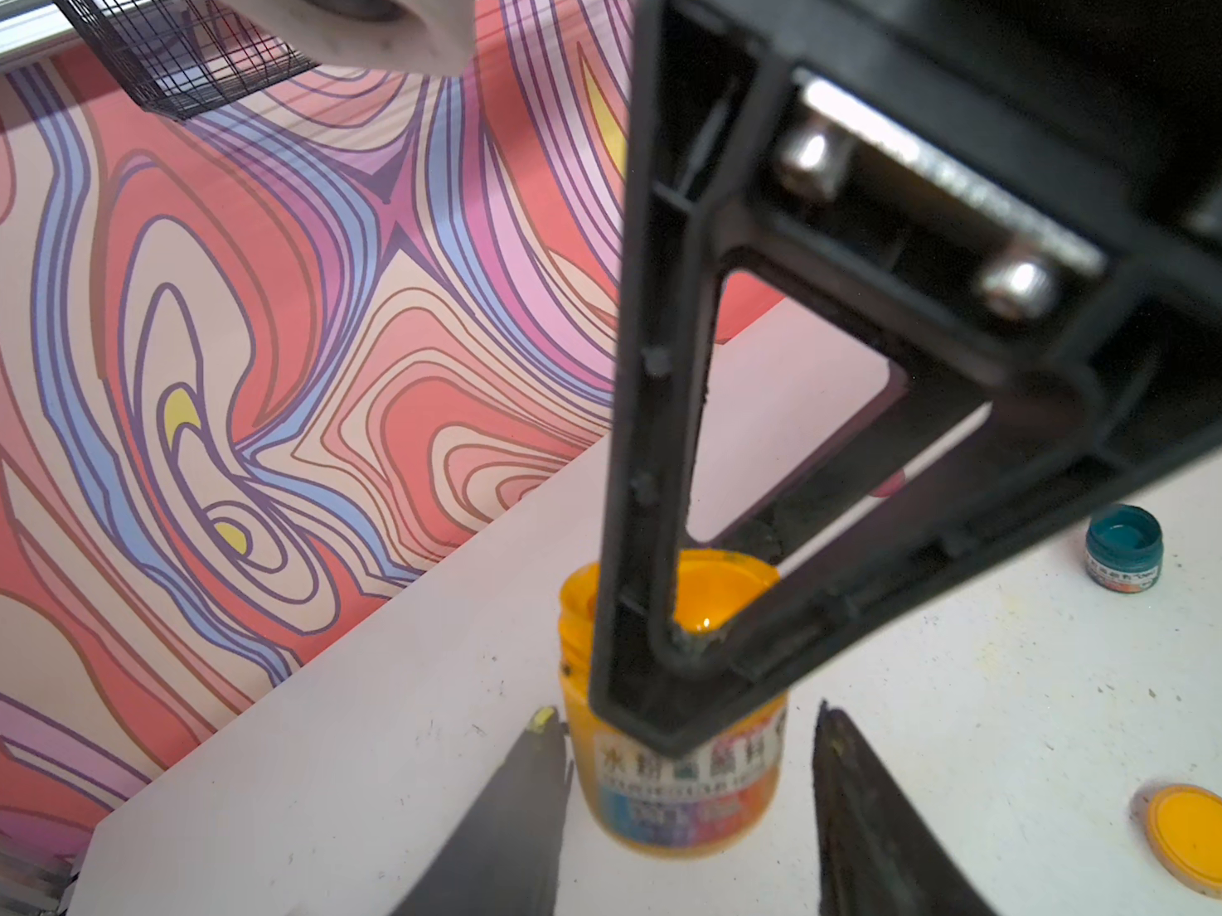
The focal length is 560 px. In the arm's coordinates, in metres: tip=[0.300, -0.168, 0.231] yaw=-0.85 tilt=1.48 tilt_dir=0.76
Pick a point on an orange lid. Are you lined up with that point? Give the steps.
Orange lid: pixel (1203, 839)
Spot straight below the gripper: below the image
Error right in the image ≈ 0.136 m
Error up in the image ≈ 0.048 m
Image right, in the arm's axes = (cos(yaw), sin(yaw)) = (cos(-0.85), sin(-0.85)) = (0.660, -0.751)
Image up, in the arm's axes = (-sin(yaw), cos(yaw)) = (0.751, 0.660)
Move = error right × image right + error up × image up = 0.136 × (0.660, -0.751) + 0.048 × (0.751, 0.660) = (0.126, -0.070) m
New position = tip + move = (0.300, -0.168) + (0.126, -0.070) = (0.426, -0.238) m
Length of the move = √(0.126² + (-0.070)²) = 0.144 m
Lined up (within 0.02 m)? 0.144 ≥ 0.02, so no
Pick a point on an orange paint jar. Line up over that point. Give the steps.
Orange paint jar: pixel (681, 787)
Spot straight below the gripper: below the image
Error right in the image ≈ 0.004 m
Error up in the image ≈ -0.013 m (measured in the arm's xy plane; from this camera angle, the point appears above the landing spot)
Image right, in the arm's axes = (cos(yaw), sin(yaw)) = (cos(-0.85), sin(-0.85)) = (0.660, -0.751)
Image up, in the arm's axes = (-sin(yaw), cos(yaw)) = (0.751, 0.660)
Move = error right × image right + error up × image up = 0.004 × (0.660, -0.751) + (-0.013) × (0.751, 0.660) = (-0.007, -0.012) m
New position = tip + move = (0.300, -0.168) + (-0.007, -0.012) = (0.293, -0.180) m
Length of the move = √((-0.007)² + (-0.012)²) = 0.014 m
Lined up before the move (within 0.02 m)? 0.014 < 0.02, so yes
